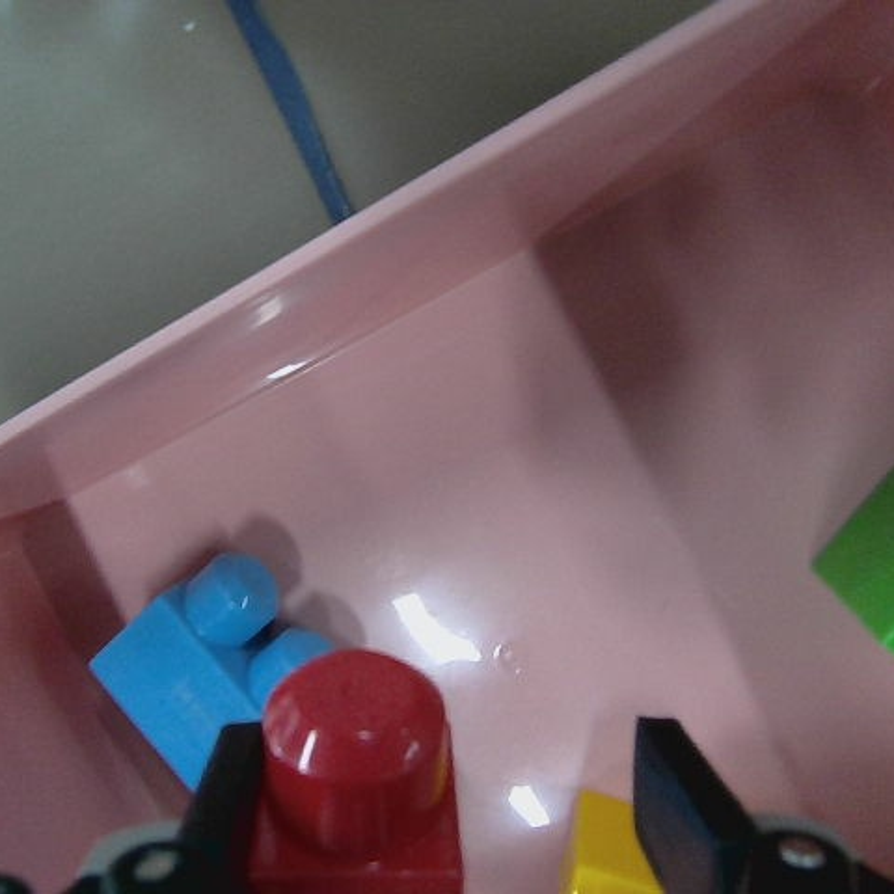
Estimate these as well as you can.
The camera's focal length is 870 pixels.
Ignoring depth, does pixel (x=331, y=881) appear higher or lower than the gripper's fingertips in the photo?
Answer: lower
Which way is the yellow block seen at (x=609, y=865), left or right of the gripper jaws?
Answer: right
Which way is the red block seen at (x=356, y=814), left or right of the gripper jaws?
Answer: left
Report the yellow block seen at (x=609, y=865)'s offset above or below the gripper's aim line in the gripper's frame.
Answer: down: 76 millimeters
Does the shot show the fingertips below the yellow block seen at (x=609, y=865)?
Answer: no
